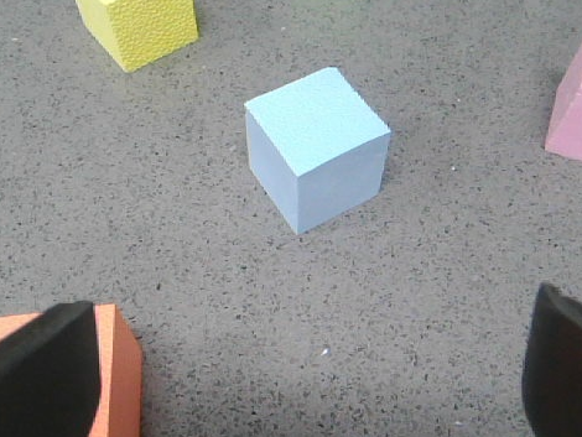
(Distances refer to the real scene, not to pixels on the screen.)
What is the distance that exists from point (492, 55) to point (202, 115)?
0.216m

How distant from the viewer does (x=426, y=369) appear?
1.038ft

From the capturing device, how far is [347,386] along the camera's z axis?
0.312 m

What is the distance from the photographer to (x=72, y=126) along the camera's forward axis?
0.403 metres

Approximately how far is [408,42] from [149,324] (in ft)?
0.900

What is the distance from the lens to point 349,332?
12.88 inches

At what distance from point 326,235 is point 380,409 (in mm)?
103

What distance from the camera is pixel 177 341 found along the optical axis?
0.325m

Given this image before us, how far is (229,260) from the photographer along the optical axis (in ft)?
1.150

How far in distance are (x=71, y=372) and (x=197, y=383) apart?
230mm

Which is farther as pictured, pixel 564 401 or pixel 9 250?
pixel 9 250

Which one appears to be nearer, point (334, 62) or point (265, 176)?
point (265, 176)

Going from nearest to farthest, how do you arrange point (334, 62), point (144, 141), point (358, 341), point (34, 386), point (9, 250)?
point (34, 386) → point (358, 341) → point (9, 250) → point (144, 141) → point (334, 62)

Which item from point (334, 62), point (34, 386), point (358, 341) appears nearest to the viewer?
point (34, 386)

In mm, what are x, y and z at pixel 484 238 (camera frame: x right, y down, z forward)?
(115, 12, 358)

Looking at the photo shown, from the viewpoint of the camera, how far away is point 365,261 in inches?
13.76

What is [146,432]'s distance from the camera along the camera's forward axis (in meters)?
0.301

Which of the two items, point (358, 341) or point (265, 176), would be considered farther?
point (265, 176)

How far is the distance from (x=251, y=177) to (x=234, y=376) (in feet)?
0.413

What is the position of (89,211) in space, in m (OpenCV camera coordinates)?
(-0.120, -0.005, 0.368)

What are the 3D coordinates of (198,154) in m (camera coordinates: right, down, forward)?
(-0.059, -0.041, 0.391)

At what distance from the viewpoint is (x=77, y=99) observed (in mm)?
415

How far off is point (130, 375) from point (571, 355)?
23.8cm
